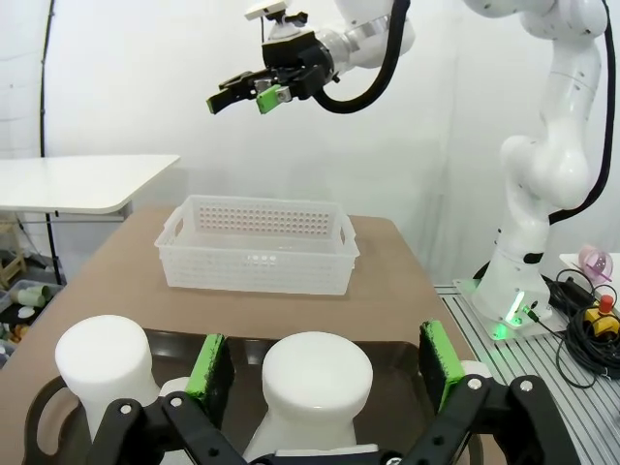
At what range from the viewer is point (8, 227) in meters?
1.532

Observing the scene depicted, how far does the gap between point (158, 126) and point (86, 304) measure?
110.8 centimetres

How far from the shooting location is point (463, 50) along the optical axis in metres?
1.186

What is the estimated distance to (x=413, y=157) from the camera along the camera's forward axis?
4.560 feet

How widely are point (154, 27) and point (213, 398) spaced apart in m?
1.508

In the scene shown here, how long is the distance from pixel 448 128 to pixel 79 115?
1.621m

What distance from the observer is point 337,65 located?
48.0 centimetres

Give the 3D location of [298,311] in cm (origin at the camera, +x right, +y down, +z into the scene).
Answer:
(-1.4, 10.2, 47.1)

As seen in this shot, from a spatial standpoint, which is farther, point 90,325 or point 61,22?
point 61,22

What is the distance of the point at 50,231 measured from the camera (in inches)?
58.73

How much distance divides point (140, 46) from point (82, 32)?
0.334m

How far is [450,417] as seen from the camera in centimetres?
8.1

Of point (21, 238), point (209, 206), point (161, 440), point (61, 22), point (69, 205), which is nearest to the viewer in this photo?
point (161, 440)

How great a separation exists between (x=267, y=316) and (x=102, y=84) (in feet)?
4.536

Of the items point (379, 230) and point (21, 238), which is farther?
point (21, 238)

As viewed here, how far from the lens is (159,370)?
344mm

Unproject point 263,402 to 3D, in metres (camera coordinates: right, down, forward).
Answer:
(-0.047, 0.167, 0.326)

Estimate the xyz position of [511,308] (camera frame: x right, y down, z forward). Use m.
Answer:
(0.431, 0.153, 0.651)

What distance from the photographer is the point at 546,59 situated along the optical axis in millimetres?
1154

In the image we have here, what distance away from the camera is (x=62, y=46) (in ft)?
3.748

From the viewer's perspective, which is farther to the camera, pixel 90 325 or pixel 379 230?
pixel 379 230

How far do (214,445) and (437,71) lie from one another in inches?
57.72

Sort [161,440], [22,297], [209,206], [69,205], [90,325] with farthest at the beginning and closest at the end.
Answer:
[22,297] > [69,205] > [209,206] > [90,325] > [161,440]
